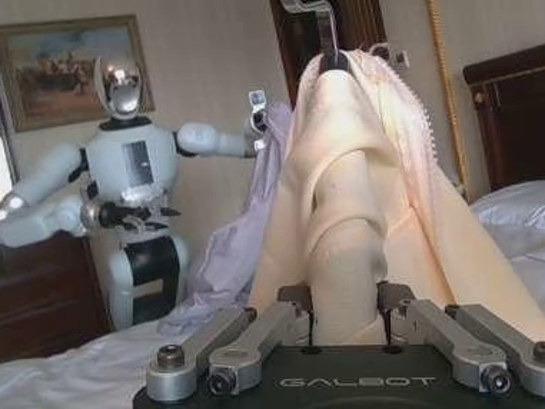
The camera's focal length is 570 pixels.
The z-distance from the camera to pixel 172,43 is 3.66 m.
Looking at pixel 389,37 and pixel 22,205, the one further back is pixel 389,37.
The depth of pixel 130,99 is 1.79 m.
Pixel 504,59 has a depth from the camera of 2.18 m.
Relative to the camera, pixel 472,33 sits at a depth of 2.38 m.
